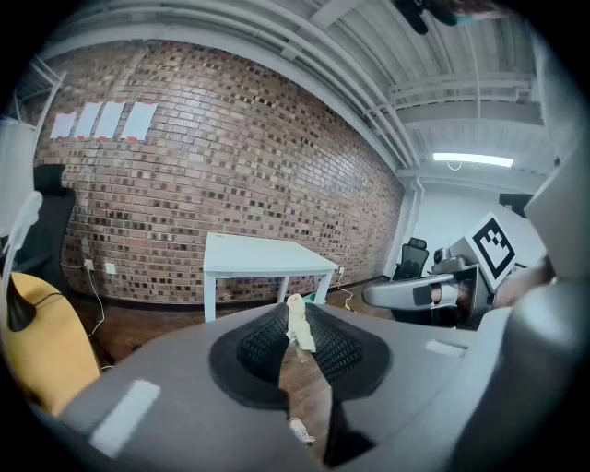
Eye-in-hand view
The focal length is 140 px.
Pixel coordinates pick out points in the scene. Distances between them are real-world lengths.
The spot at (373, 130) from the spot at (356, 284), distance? Just about 106.2in.
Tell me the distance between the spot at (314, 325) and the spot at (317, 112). Approximately 72.4in.
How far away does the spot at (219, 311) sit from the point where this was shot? 44.6in or so.
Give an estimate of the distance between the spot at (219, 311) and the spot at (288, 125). approx 73.5in
